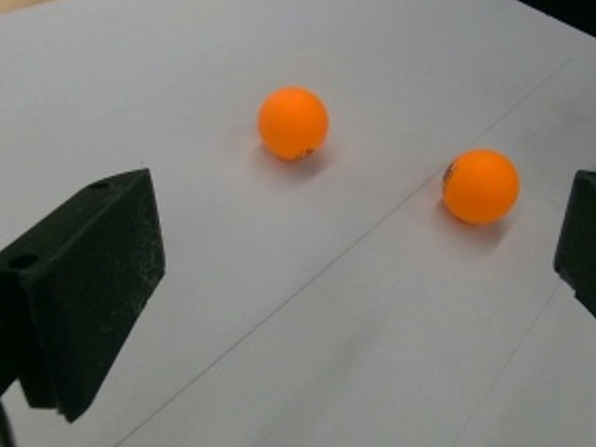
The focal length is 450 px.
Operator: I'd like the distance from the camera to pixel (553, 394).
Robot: 19.0 centimetres
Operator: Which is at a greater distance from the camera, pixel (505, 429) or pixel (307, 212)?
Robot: Pixel (307, 212)
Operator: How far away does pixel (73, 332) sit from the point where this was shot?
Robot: 6.9 centimetres
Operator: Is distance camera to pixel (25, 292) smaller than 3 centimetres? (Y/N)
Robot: N
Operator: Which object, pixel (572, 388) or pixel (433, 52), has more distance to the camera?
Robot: Pixel (433, 52)
